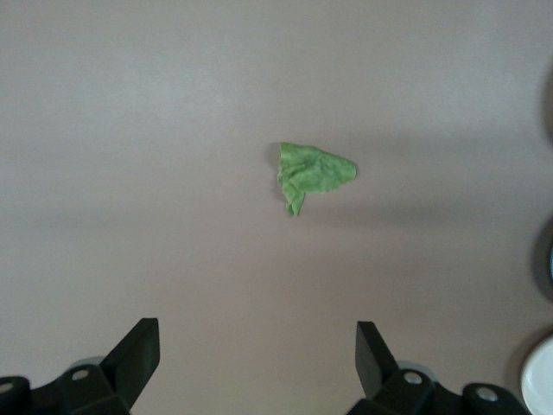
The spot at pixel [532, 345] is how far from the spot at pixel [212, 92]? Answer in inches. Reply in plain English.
Straight-line distance, the spot at pixel [212, 92] to the spot at pixel [532, 345]: 24.7 inches.
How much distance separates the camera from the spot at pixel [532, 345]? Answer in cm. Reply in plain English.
From where the picture was taken, the spot at pixel [532, 345] is about 53.4 centimetres away.
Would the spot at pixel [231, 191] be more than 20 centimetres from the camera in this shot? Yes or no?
Yes
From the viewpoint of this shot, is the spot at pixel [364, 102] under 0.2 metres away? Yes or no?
No
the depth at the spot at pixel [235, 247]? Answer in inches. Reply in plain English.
The camera is separated from the spot at pixel [235, 247] by 19.8 inches.
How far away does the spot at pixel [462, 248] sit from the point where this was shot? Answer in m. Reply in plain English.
Looking through the camera, the spot at pixel [462, 248] is about 0.494 metres away.
